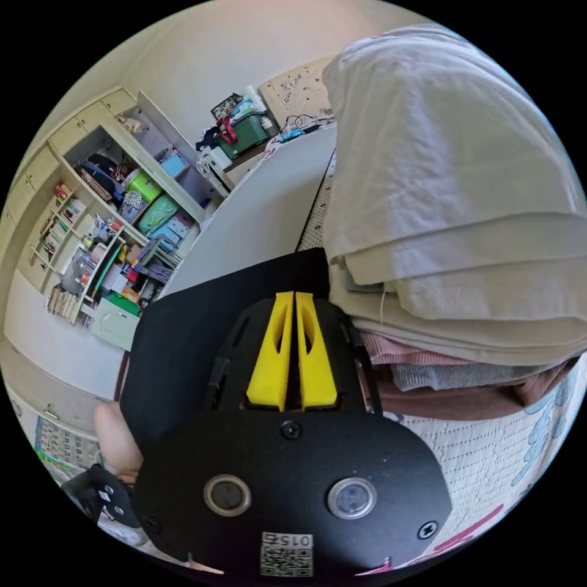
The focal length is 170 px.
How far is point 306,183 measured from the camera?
62.1 cm

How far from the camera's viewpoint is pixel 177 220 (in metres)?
2.98

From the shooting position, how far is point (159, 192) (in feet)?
7.91

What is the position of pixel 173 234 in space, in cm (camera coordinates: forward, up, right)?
(296.7, 135.3, -256.0)

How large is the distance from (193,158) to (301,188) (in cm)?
402.0

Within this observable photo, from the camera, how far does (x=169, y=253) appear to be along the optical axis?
275.0cm

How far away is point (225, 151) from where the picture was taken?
2174 millimetres

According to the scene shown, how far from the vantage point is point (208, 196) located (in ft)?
11.89

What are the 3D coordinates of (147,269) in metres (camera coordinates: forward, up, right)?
(2.077, 0.449, -2.287)

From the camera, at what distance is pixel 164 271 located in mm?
2437

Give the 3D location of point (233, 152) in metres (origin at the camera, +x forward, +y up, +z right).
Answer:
(2.194, 2.469, -1.059)

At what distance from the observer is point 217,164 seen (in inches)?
86.67

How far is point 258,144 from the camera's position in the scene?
2.07 meters
